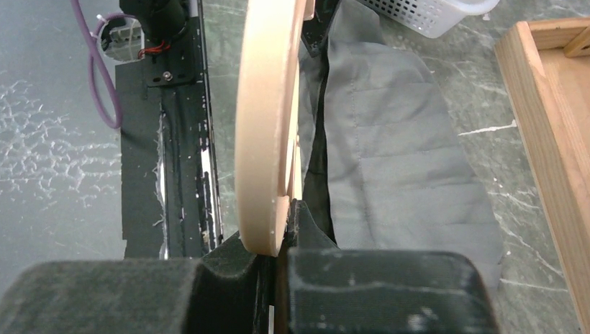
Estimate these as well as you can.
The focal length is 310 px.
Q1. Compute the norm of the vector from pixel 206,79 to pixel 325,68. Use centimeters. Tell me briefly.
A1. Best guess: 19.1 cm.

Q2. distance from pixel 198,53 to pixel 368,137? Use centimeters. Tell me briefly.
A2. Close to 28.0 cm.

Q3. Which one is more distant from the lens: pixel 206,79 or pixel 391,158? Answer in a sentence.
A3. The farther one is pixel 206,79.

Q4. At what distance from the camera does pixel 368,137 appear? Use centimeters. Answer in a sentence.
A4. That's 36.2 cm.

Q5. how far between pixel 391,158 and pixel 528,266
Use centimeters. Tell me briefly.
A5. About 21.8 cm.

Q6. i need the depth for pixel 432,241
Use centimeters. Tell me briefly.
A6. 33.3 cm, roughly.

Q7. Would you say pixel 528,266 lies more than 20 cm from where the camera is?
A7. yes

